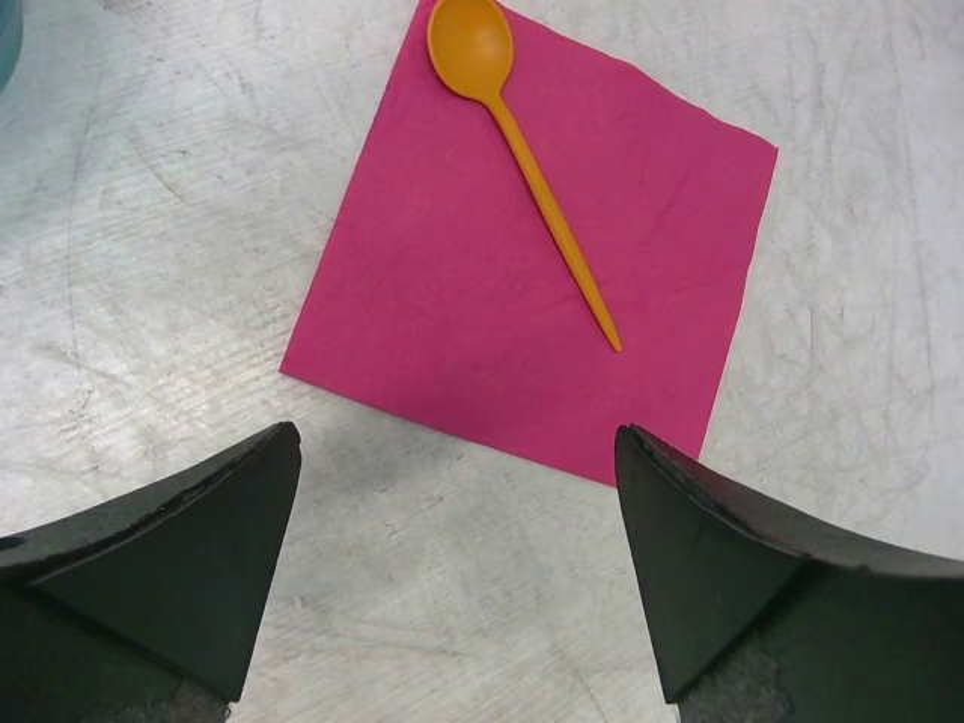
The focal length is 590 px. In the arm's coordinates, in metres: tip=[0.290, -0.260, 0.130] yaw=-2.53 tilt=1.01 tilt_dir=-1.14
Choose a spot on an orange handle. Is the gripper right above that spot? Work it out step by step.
Orange handle: at (497, 106)
Where the gripper would land: (399, 432)
Error right in the image ≈ 0.039 m
Error up in the image ≈ 0.150 m
Image right, in the arm's axes = (cos(yaw), sin(yaw)) = (cos(-2.53), sin(-2.53)) = (-0.819, -0.574)
Image up, in the arm's axes = (-sin(yaw), cos(yaw)) = (0.574, -0.819)
Move = error right × image right + error up × image up = 0.039 × (-0.819, -0.574) + 0.150 × (0.574, -0.819) = (0.054, -0.145) m
New position = tip + move = (0.290, -0.260) + (0.054, -0.145) = (0.344, -0.405) m
Length of the move = √(0.054² + (-0.145)²) = 0.155 m
Lined up (within 0.02 m)? 0.155 ≥ 0.02, so no
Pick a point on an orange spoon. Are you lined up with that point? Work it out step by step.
Orange spoon: at (470, 36)
Where the gripper would land: (399, 432)
Error right in the image ≈ 0.025 m
Error up in the image ≈ 0.178 m
Image right, in the arm's axes = (cos(yaw), sin(yaw)) = (cos(-2.53), sin(-2.53)) = (-0.819, -0.574)
Image up, in the arm's axes = (-sin(yaw), cos(yaw)) = (0.574, -0.819)
Move = error right × image right + error up × image up = 0.025 × (-0.819, -0.574) + 0.178 × (0.574, -0.819) = (0.082, -0.160) m
New position = tip + move = (0.290, -0.260) + (0.082, -0.160) = (0.372, -0.420) m
Length of the move = √(0.082² + (-0.160)²) = 0.180 m
Lined up (within 0.02 m)? 0.180 ≥ 0.02, so no
